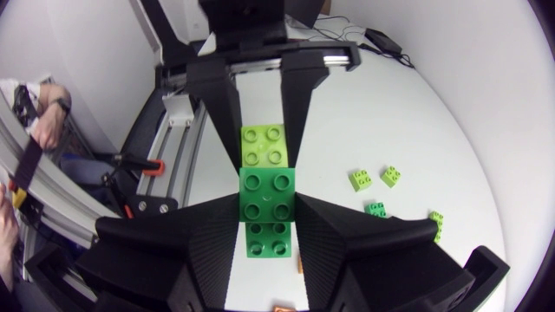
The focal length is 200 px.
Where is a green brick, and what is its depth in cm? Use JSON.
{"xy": [263, 138], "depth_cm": 13.6}
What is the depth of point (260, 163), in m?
0.133
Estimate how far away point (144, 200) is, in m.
0.252
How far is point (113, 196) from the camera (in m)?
0.220
